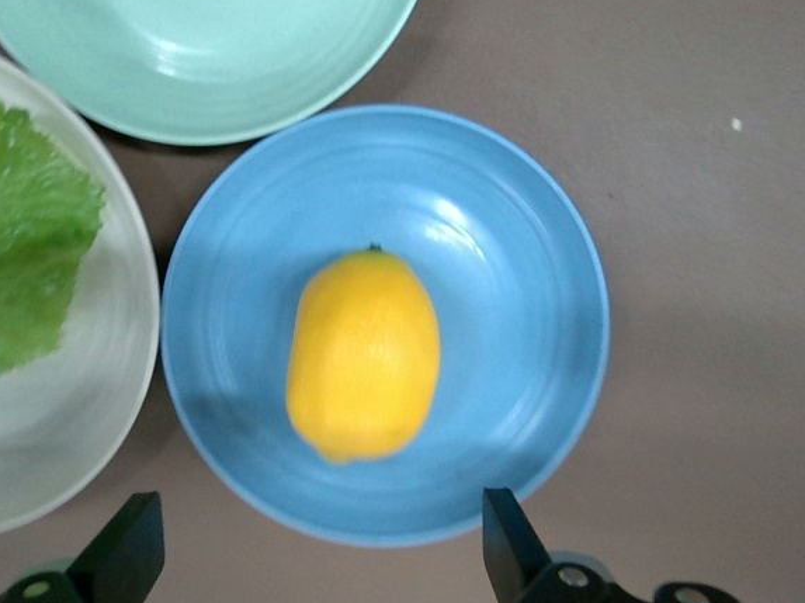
Hey, is the blue plate seen at <523, 243> at most 20 centimeters away from the gripper's fingertips if you measure in a straight line? Answer in JSON.
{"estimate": true}
Hey, how would you shift the blue plate seen at <523, 243> so it ends up where the lemon seen at <363, 353> is? Use the camera's left/right, up/down and forward/back. Measure in centimetres. Positive means right and down and forward. Answer in JSON.
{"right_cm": -7.2, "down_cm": 4.5, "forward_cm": -4.1}
